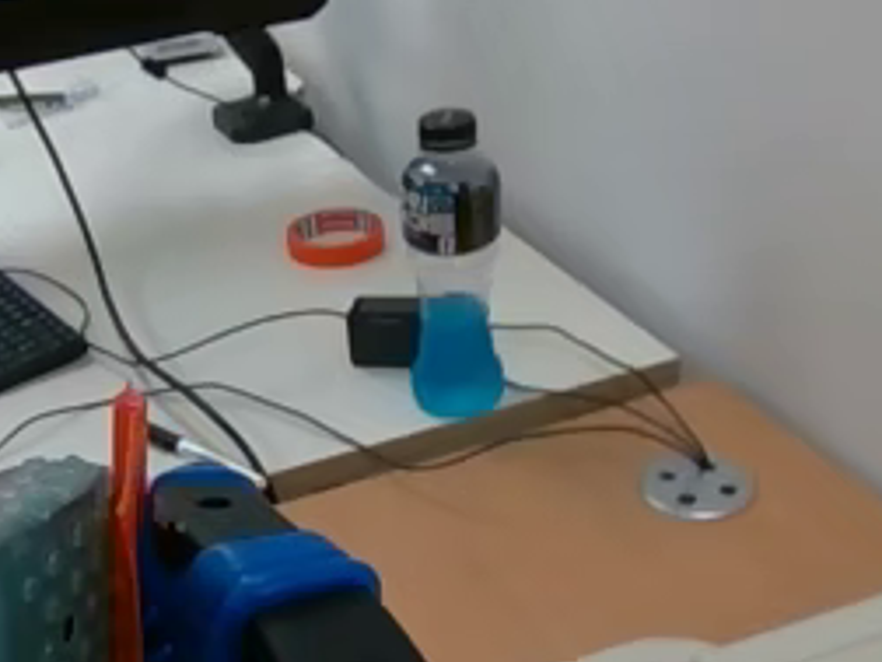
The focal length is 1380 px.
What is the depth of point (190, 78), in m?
1.71
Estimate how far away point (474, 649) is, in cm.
81.9
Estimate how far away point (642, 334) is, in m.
1.08
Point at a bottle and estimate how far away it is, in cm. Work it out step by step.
Position in the image: (456, 222)
Edges: (453, 110), (453, 418)
Apparent span = 418 - 110 = 308 px
Real span ≈ 22.5 cm
Depth = focal length × real span / apparent span = 1380 × 22.5 / 308 = 100.8 cm
